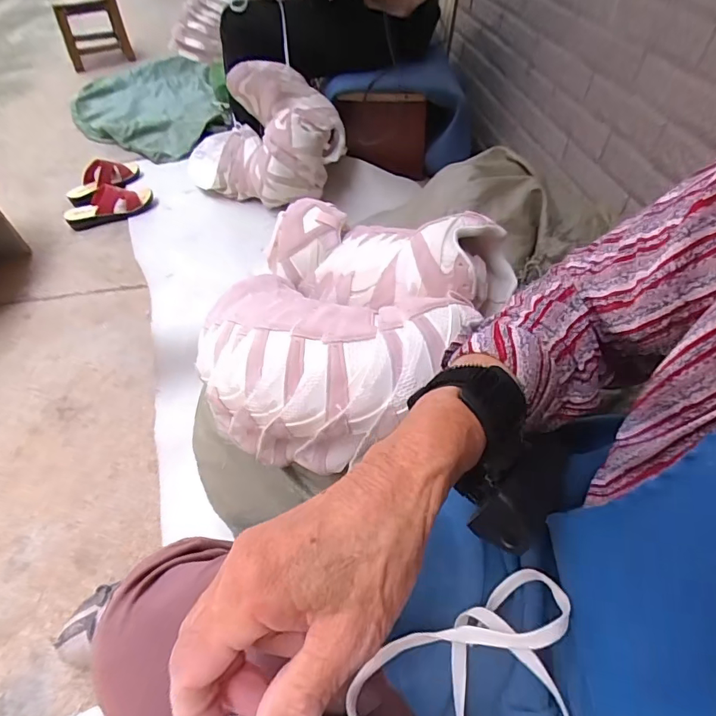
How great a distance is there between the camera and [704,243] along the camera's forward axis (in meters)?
0.218

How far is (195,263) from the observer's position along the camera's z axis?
4.039 ft

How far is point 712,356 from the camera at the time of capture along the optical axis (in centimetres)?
20.7

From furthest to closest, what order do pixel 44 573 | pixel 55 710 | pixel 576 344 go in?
pixel 44 573 > pixel 55 710 > pixel 576 344

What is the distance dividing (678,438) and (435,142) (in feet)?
4.618

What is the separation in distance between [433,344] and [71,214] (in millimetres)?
1352

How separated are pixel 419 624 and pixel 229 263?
109.9 centimetres

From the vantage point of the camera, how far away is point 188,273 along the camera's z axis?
1199mm

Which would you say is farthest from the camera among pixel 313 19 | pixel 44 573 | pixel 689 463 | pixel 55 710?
pixel 313 19

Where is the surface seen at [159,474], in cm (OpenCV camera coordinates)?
(-34.0, 19.9, 80.9)

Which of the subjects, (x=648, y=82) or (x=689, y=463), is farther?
(x=648, y=82)

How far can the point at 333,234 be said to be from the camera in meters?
0.605

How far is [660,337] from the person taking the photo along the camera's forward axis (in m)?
0.246

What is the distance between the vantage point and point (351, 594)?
18.0 cm

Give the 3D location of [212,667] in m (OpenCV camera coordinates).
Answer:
(-0.055, 0.117, 0.178)

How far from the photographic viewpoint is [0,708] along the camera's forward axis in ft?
1.940

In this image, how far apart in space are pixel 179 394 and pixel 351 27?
3.709ft

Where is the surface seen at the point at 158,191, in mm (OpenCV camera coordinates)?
(-639, -532, 1510)

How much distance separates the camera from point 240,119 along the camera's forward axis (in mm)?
1459

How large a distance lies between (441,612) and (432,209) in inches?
21.64

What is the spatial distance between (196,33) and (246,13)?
0.641 ft

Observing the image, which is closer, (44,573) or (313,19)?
(44,573)

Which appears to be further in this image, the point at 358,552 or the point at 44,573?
the point at 44,573
